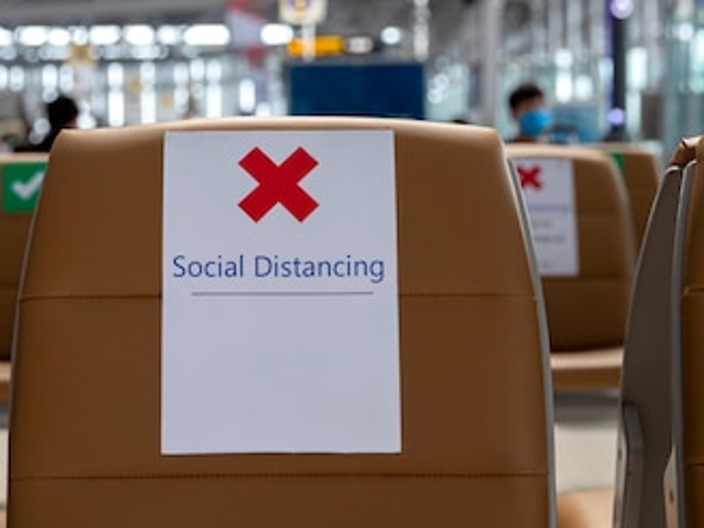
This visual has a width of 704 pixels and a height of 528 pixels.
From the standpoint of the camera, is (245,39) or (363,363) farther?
(245,39)

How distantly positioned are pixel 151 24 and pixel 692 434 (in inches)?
1335

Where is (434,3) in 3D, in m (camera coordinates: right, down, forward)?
(1.66, -5.26, 33.64)

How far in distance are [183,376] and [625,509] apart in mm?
564

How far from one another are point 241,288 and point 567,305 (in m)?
2.12

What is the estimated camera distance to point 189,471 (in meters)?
1.59

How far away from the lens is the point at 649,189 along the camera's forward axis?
417cm

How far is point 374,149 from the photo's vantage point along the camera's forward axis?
1664mm

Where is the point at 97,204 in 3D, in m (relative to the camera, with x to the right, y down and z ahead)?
(-0.25, -0.06, 1.62)

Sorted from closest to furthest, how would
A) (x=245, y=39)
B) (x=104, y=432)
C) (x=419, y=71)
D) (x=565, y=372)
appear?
(x=104, y=432) < (x=565, y=372) < (x=419, y=71) < (x=245, y=39)

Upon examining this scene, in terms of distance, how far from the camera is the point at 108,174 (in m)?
1.63

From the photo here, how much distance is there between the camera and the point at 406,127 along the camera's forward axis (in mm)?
1671

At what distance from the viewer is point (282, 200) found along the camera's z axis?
1658mm

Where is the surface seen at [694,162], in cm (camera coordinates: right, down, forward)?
(34, -10, 167)

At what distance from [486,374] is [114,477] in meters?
0.37

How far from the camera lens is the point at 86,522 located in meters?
1.57

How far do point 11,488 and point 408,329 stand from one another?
42cm

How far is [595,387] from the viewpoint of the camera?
134 inches

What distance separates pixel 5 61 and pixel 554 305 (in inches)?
1463

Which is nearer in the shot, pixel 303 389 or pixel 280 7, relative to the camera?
pixel 303 389

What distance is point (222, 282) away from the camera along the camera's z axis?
1.63 meters

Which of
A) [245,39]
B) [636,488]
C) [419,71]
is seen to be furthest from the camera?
[245,39]

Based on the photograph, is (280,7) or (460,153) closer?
(460,153)
